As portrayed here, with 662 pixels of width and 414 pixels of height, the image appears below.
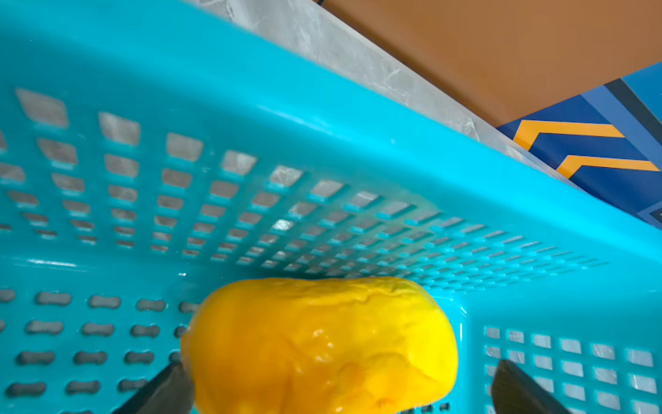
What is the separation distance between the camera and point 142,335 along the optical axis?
124 millimetres

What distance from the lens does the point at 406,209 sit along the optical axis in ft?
0.28

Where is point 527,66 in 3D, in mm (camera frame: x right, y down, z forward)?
(149, -99, 230)

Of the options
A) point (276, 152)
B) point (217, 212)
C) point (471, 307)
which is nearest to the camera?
point (276, 152)

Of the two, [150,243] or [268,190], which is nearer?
[268,190]

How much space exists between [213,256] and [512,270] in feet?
0.43

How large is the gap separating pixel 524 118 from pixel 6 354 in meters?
0.36

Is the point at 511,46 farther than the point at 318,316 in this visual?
Yes

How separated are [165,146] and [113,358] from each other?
96mm

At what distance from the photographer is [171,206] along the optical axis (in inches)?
3.65

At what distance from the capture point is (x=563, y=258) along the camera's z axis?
0.13 m

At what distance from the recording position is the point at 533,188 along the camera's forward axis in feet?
0.29

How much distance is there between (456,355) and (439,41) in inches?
7.88

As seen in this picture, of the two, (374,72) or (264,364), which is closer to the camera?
(264,364)

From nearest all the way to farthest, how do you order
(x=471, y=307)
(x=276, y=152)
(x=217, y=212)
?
(x=276, y=152), (x=217, y=212), (x=471, y=307)

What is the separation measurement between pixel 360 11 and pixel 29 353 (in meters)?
0.24

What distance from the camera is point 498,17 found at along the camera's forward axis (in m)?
0.20

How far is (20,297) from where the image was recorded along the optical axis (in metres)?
0.11

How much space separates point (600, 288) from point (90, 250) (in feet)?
0.71

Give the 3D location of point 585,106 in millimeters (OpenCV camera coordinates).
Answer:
(214, -79, 254)

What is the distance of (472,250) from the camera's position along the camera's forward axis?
11.9cm

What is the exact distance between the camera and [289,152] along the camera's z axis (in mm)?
62

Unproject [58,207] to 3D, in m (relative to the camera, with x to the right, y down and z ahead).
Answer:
(-0.071, 0.000, 0.086)
